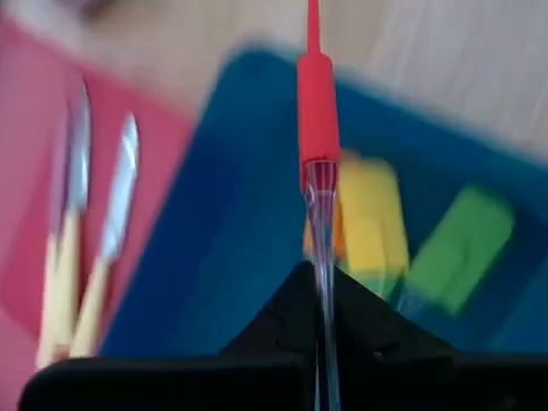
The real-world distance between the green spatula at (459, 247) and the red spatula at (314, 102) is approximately 13.6 centimetres.
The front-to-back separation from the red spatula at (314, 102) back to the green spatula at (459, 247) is 9.3 centimetres.
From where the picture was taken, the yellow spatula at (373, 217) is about 18.8 centimetres away.
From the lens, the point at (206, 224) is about 23.9 centimetres away.
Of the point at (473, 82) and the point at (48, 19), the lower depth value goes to the point at (473, 82).
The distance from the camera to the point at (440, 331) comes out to 19.9 centimetres.
